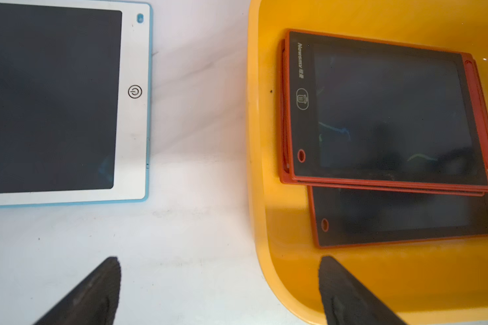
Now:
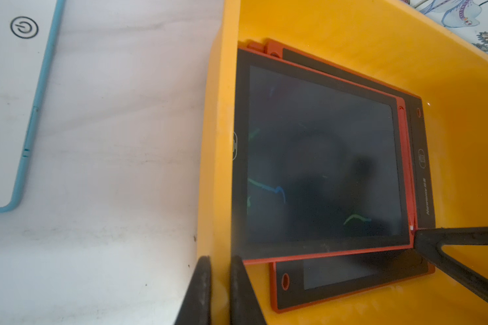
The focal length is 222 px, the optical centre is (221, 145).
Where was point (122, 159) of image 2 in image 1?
[200, 162]
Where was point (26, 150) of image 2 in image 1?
[147, 164]
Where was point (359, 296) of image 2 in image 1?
[414, 255]
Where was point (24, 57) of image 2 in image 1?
[137, 109]
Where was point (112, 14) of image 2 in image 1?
[179, 67]
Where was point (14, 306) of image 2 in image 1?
[155, 256]
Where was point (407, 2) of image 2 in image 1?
out of view
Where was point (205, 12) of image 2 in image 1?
[240, 44]
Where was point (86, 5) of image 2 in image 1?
[163, 66]
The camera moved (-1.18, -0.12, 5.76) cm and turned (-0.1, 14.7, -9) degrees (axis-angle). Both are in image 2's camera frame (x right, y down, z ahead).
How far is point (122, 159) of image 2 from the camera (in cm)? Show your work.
In image 1: (200, 162)
Lens distortion: small
With the camera's turn undone = (200, 162) rotated by (0.1, -14.7, 9) degrees = (137, 154)
Parallax in x = 137 - 122 = 15 px
Pixels from centre = 137 - 221 = -84 px
Depth = (focal length * move right - pixels from centre * move ahead) / parallax = (222 * (-1.18) - (-84) * 5.76) / 15 = (-261.96 - (-483.84)) / 15 = 221.88 / 15 = 14.8 cm
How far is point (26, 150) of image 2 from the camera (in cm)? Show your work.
In image 1: (147, 164)
Lens distortion: small
With the camera's turn undone = (147, 164) rotated by (0.1, -14.7, 9) degrees = (74, 148)
Parallax in x = 74 - 26 = 48 px
Pixels from centre = 74 - 221 = -147 px
Depth = (focal length * move right - pixels from centre * move ahead) / parallax = (222 * (-1.18) - (-147) * 5.76) / 48 = (-261.96 - (-846.72)) / 48 = 584.76 / 48 = 12.2 cm
